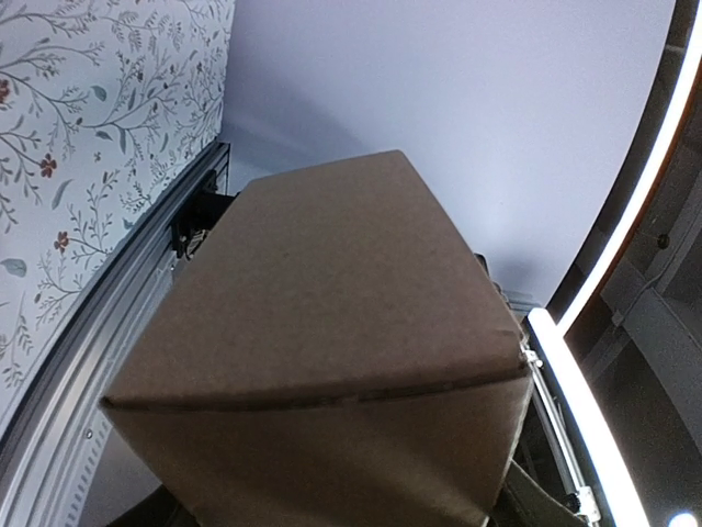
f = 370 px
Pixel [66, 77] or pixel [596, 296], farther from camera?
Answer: pixel [596, 296]
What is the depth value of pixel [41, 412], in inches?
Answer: 8.3
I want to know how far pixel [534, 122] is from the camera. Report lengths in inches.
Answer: 27.8
